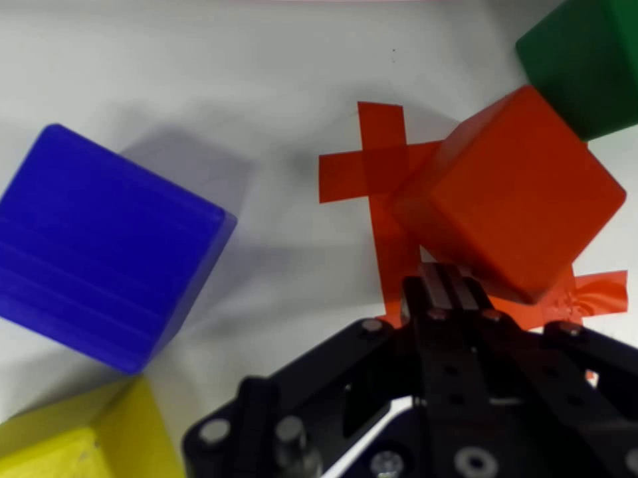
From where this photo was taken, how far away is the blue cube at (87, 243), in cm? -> Roughly 11.9 cm.
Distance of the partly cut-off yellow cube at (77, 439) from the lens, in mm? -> Roughly 120 mm.
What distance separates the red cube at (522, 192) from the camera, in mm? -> Roughly 129 mm.
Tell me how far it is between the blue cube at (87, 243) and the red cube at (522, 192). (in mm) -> Roughly 119 mm.
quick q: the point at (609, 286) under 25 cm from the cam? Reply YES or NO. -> YES.
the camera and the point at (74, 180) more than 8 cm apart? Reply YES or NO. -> YES.
